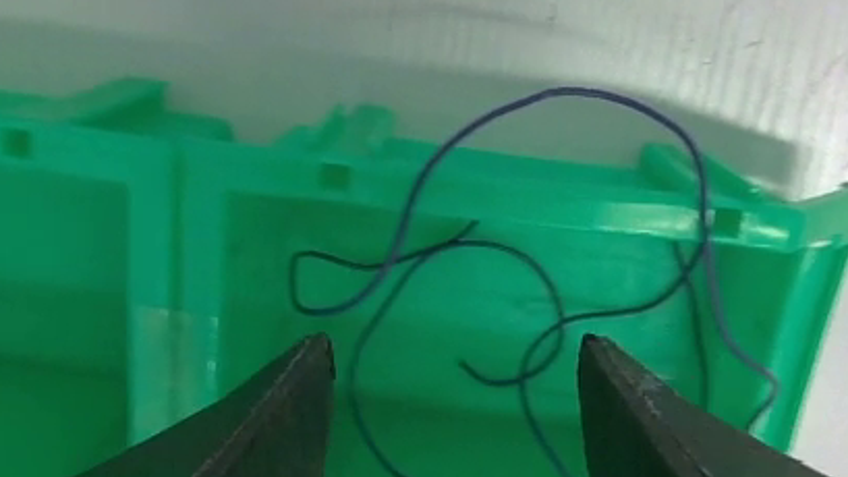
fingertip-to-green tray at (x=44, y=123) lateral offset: 9.1 cm left
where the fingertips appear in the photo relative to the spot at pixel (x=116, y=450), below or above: above
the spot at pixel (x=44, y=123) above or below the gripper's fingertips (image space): above
